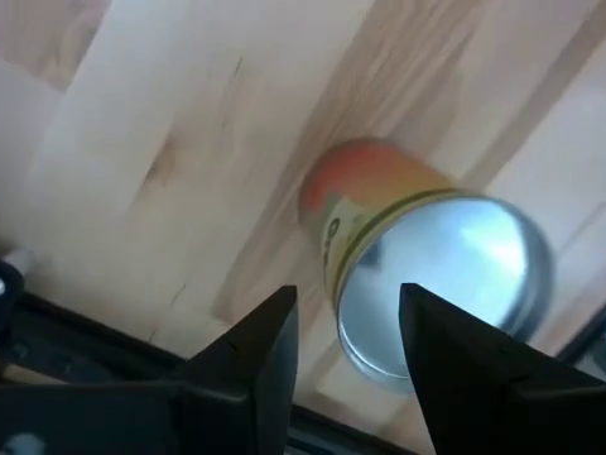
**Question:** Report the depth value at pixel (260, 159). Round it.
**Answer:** 20 centimeters

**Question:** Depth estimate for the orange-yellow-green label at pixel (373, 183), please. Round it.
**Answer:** 14 centimeters

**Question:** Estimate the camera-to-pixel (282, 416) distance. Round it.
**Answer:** 8 centimeters

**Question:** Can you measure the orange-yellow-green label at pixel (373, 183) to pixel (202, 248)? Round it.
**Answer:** 11 centimeters

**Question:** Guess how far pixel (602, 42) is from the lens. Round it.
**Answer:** 21 centimeters

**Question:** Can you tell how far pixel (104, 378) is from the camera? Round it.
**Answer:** 21 centimeters

